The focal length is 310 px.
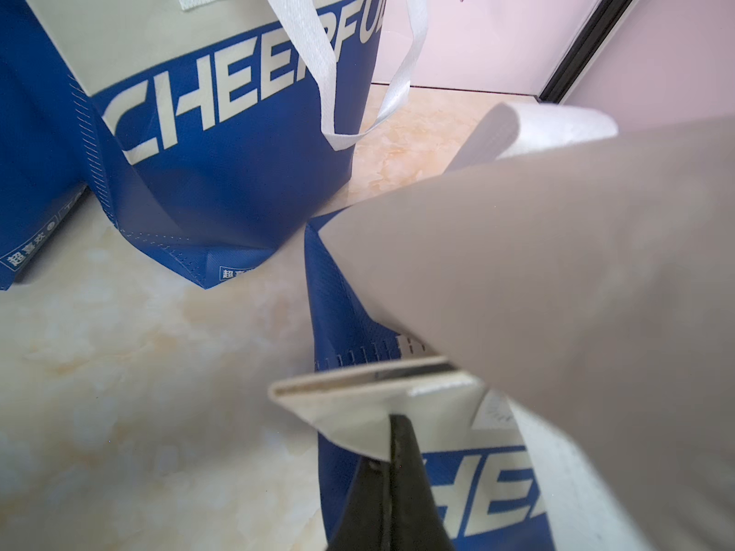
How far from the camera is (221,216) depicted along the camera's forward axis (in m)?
0.196

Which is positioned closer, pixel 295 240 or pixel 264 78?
pixel 264 78

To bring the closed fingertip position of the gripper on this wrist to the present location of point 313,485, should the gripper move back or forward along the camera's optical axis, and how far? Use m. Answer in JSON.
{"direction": "forward", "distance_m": 0.120}

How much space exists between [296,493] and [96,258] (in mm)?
229

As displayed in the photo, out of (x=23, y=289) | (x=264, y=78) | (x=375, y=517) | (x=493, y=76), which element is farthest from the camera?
(x=493, y=76)

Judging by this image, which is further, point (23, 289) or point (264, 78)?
point (23, 289)

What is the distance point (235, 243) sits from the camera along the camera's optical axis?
229 millimetres

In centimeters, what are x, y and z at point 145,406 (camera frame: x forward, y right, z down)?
(22.1, -14.9, 8.2)

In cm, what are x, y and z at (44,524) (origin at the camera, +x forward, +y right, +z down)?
(18.8, -17.9, 13.0)

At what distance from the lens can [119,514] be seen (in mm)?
195

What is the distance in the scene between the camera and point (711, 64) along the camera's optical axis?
38.7 centimetres

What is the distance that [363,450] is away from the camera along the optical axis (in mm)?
79

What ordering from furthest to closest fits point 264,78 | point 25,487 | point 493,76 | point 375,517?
point 493,76 → point 25,487 → point 264,78 → point 375,517

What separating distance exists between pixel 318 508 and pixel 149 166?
8.37 inches

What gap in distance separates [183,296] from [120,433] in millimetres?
93

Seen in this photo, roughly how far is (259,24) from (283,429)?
0.230 metres

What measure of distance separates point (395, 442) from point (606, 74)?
70.7 centimetres

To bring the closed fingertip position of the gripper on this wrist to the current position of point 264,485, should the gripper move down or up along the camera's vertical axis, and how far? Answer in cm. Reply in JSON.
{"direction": "down", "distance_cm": 8.2}

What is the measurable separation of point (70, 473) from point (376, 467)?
22.9cm

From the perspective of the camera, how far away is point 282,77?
16.9 cm

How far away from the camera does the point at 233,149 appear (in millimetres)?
169

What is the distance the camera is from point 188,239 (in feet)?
0.695

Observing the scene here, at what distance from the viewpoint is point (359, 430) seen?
0.082 m

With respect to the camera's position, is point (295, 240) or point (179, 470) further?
point (295, 240)

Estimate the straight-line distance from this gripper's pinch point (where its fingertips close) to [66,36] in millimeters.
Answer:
152

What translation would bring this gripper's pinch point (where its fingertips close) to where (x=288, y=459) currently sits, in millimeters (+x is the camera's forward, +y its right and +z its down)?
(125, -60, 72)

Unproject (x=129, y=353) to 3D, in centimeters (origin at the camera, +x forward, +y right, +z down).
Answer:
(23.3, -16.9, 5.2)
